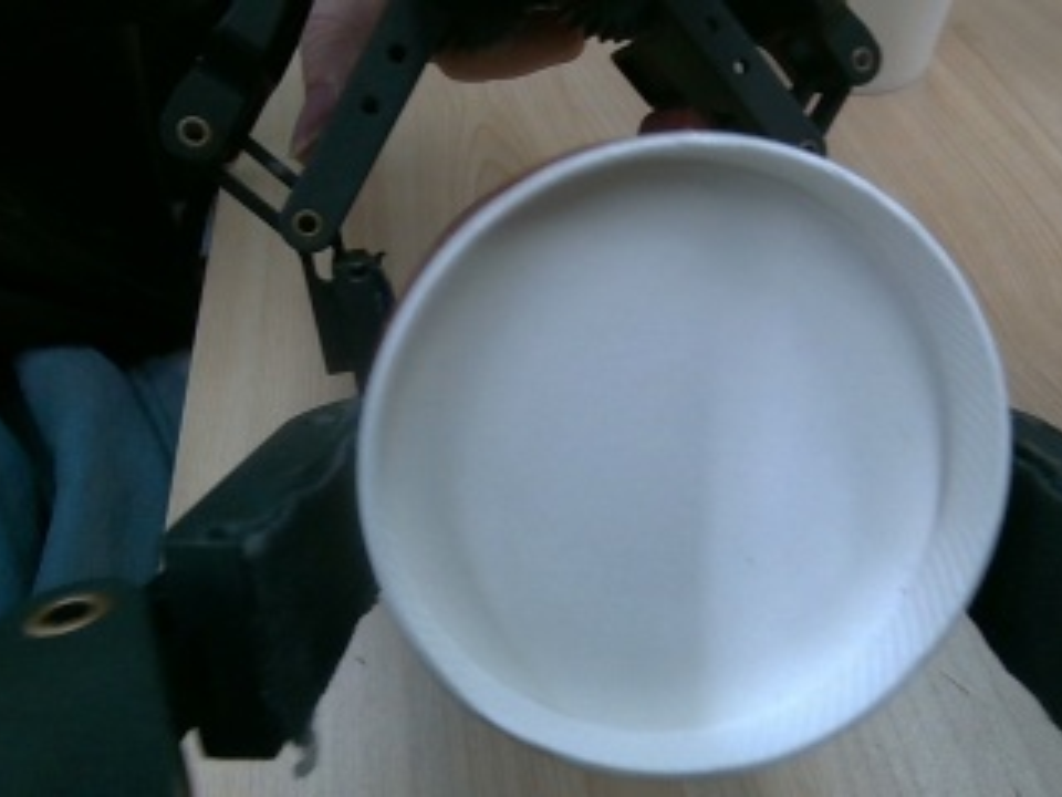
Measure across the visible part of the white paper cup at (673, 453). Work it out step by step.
Physical size ≈ 6.7 cm
Edges: (360, 453), (1007, 453)
Apparent size = 1007 - 360 = 647 px
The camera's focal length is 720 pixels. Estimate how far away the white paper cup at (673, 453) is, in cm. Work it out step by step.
Distance = focal length × physical size / apparent size = 720 × 6.7 / 647 = 7.5 cm
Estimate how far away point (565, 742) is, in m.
0.072
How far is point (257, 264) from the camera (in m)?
0.301
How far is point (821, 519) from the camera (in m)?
0.079
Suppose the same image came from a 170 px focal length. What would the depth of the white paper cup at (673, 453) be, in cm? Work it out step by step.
Distance = focal length × physical size / apparent size = 170 × 6.7 / 647 = 1.8 cm
